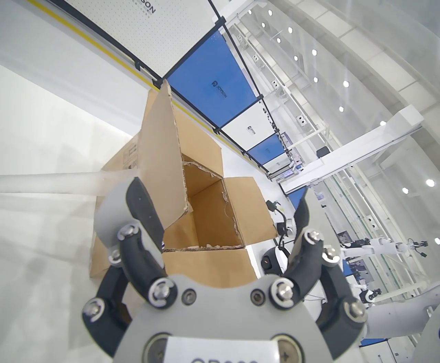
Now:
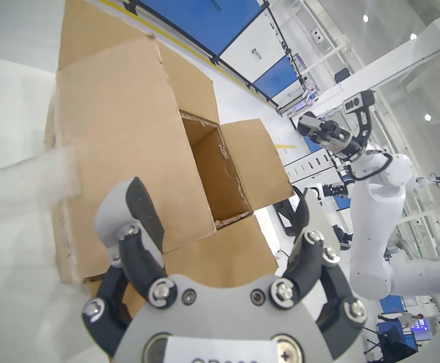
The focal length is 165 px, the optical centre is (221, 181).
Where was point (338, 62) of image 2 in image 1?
[319, 141]
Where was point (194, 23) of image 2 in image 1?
[204, 103]
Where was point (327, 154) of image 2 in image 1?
hidden
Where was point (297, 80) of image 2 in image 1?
[284, 153]
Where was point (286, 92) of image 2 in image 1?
[275, 161]
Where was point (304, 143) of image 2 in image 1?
[291, 207]
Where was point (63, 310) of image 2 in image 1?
[83, 302]
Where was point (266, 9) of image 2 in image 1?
[260, 99]
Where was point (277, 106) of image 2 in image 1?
[268, 171]
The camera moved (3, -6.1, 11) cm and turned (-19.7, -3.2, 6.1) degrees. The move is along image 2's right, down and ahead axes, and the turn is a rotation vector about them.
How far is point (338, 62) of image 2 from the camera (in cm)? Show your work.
Same point in image 1: (319, 141)
Lens distortion: too large to triangulate
Depth: about 442.0 cm
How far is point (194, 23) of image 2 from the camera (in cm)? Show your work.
Same point in image 1: (204, 103)
Lens distortion: too large to triangulate
Depth: about 185.8 cm
